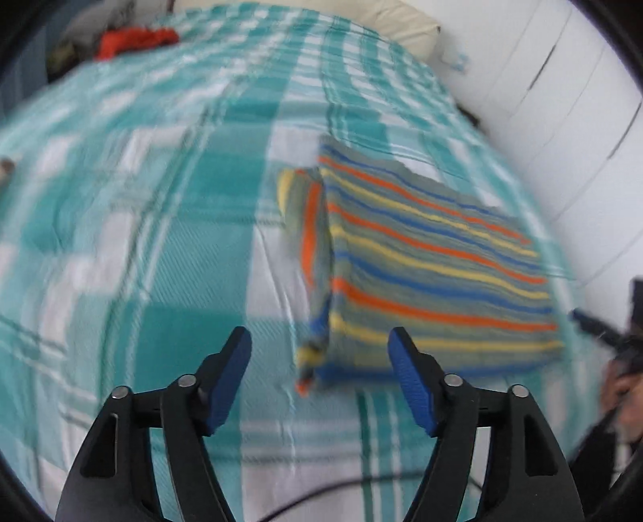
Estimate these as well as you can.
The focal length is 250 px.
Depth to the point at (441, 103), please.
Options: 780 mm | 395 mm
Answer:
780 mm
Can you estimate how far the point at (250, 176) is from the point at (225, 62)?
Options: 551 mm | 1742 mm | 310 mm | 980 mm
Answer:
551 mm
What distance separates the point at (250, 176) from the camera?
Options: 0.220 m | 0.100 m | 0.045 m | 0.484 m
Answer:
0.220 m
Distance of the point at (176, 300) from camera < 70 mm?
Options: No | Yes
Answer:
No
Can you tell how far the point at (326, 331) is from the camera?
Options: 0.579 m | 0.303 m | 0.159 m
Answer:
0.159 m
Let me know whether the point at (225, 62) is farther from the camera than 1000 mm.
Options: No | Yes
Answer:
No
